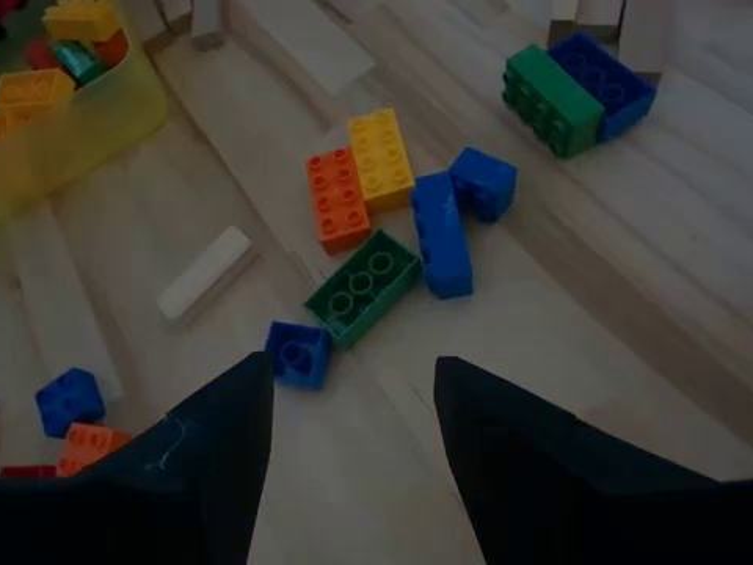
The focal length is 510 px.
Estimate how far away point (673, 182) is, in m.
0.279
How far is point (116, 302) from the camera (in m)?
0.359
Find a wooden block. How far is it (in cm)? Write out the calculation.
Location: (221, 261)
Edge pixels: (164, 315), (246, 237)
Size in pixels = sqrt((246 - 164)^2 + (315 - 237)^2) = 113 px
Actual size ≈ 7.2 cm
Distance = focal length * actual size / size in pixels = 510 * 7.2 / 113 = 32.5 cm
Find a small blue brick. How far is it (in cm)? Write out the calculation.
Location: (435, 203)
Edge pixels: (429, 174), (452, 298)
Size in pixels = sqrt((452 - 429)^2 + (298 - 174)^2) = 126 px
Actual size ≈ 7.0 cm
Distance = focal length * actual size / size in pixels = 510 * 7.0 / 126 = 28.3 cm
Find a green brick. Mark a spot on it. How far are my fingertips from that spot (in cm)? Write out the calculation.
Where the fingertips would meet: at (361, 371), depth ≈ 10.9 cm
Green brick: at (372, 281), depth ≈ 28.6 cm
Forward = object depth - fingertip depth = 28.6 - 10.9 = 17.7 cm
Right of the fingertips ≈ 2.3 cm
Down from the fingertips ≈ -2.0 cm
Total distance = sqrt(forward^2 + right^2 + down^2) = sqrt(17.7^2 + 2.3^2 + (-2.0)^2) = 18.0 cm
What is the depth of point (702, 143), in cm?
28.2
